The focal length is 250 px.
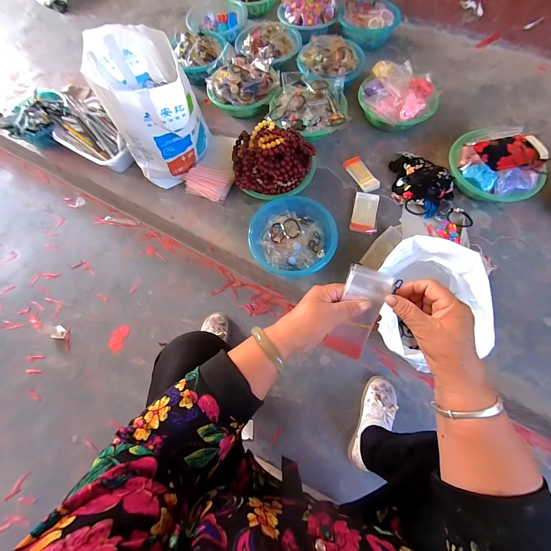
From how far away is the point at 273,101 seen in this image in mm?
812

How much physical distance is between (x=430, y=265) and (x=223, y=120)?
79.5 centimetres

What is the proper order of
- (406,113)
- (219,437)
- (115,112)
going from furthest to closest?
1. (406,113)
2. (115,112)
3. (219,437)

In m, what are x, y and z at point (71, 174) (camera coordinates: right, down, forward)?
(-0.739, -0.366, 0.922)

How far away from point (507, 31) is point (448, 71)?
0.897ft

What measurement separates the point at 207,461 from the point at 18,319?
3.385ft

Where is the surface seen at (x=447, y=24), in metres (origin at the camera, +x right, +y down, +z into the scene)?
(0.677, -0.990, 1.003)

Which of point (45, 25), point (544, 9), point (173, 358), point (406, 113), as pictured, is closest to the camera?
point (173, 358)

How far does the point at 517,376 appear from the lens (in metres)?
0.588

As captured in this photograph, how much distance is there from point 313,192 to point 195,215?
368 millimetres

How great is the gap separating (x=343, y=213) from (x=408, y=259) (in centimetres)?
22.7

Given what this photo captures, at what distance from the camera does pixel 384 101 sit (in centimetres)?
77.1

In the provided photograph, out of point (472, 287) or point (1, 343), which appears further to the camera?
point (1, 343)

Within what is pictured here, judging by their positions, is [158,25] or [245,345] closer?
[245,345]

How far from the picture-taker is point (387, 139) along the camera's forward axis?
853 mm

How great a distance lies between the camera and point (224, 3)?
1.103 meters

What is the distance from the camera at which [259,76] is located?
823 millimetres

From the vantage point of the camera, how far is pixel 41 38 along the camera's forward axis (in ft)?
3.786

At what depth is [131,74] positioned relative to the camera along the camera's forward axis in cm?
65.2

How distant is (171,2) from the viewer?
46.39 inches

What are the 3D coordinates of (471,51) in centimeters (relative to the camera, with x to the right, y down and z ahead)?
(74.1, -84.6, 96.1)

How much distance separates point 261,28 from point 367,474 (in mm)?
1484

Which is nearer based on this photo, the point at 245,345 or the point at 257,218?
the point at 245,345
